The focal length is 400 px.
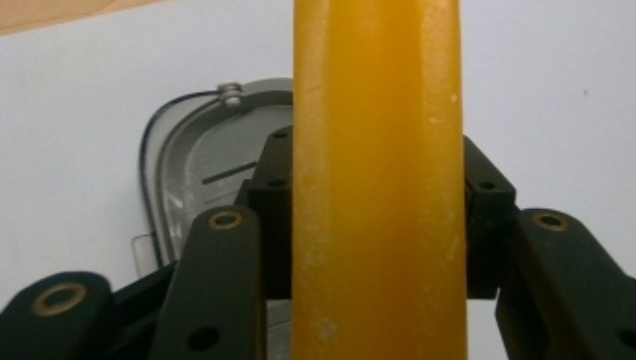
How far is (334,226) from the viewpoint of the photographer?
0.07 meters

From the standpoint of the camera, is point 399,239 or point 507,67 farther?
point 507,67

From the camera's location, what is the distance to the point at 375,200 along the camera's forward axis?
0.07 meters

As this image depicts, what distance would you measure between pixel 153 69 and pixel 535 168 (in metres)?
0.22

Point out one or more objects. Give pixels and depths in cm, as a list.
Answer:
- block (376, 85): 7.3 cm
- silvery metal dish (192, 144): 17.1 cm

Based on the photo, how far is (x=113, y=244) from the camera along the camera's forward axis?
7.33 inches

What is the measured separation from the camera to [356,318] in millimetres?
71

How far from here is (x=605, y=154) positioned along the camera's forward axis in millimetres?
231

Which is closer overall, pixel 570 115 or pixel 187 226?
pixel 187 226

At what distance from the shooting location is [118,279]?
0.601 feet

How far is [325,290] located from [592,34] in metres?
0.28

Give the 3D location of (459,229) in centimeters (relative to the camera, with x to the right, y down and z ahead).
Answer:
(2.6, 0.9, 7.2)

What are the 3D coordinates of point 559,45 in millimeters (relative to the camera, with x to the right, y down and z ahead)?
(157, -87, 247)

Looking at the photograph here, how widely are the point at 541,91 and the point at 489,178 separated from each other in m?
0.19

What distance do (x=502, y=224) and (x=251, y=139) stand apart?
0.12m

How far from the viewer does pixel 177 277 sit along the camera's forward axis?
0.211 ft

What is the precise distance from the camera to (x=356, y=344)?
7.1cm

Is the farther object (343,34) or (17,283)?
(17,283)
